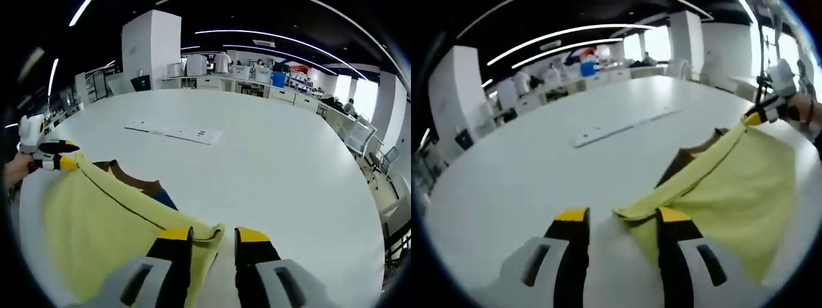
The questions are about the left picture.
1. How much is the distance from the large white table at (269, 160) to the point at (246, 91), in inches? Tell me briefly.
Around 168.5 inches.
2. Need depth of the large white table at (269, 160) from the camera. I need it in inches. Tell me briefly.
The depth is 9.1 inches.
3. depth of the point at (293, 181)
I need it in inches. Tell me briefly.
That's 7.5 inches.
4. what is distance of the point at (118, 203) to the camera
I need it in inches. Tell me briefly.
Somewhere near 5.6 inches.
